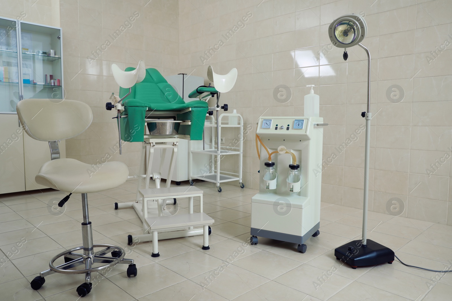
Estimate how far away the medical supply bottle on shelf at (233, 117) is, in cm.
426.6
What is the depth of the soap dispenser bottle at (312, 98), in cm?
247.9
